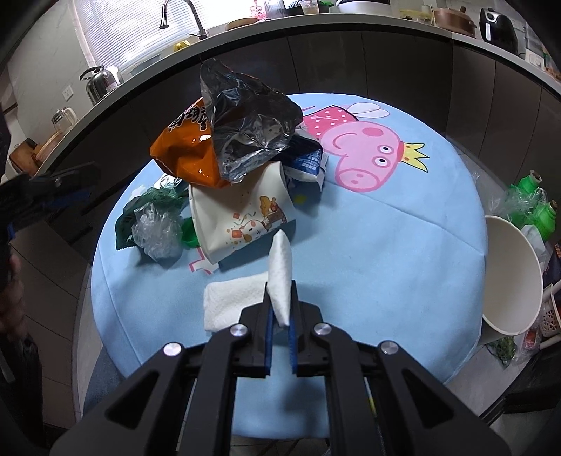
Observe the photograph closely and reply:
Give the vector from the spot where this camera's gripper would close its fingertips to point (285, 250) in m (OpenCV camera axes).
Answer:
(0.001, -0.027, -0.007)

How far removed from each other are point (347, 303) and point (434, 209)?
0.388ft

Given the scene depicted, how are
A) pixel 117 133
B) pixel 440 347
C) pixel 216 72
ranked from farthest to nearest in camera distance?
pixel 117 133, pixel 216 72, pixel 440 347

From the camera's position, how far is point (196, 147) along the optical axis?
0.502 ft

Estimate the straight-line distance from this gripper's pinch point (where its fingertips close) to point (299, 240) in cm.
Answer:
5.9

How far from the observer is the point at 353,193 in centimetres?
19.4

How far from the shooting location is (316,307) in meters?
0.097

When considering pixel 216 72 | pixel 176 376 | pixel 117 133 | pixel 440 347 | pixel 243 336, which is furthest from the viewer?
pixel 117 133

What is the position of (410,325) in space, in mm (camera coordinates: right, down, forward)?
(83, 60, 113)

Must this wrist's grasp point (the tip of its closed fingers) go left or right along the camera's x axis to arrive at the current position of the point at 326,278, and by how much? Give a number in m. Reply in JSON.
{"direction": "right", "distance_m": 0.031}

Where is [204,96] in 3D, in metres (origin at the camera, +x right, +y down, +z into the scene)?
(-0.056, -0.099, 0.127)

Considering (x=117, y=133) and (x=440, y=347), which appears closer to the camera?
(x=440, y=347)

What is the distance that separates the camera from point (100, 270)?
0.216 meters

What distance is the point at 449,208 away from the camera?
154 millimetres

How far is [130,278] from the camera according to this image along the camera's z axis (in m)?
0.195

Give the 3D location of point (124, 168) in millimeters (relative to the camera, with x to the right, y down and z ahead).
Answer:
(-741, -305, 786)

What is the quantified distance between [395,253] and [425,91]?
1273 millimetres

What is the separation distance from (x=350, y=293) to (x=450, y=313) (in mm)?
77

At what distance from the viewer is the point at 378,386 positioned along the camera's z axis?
0.056 metres

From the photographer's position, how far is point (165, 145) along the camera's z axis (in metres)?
0.158

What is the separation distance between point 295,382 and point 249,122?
0.616 ft

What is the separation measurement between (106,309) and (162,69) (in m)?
0.824

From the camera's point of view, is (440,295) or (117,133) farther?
(117,133)

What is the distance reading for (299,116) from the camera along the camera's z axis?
0.551 ft

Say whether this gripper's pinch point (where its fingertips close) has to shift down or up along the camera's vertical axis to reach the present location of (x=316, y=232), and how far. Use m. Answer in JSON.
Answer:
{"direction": "up", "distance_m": 0.037}

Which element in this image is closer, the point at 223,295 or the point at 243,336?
the point at 243,336

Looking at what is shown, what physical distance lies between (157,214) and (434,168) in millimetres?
291
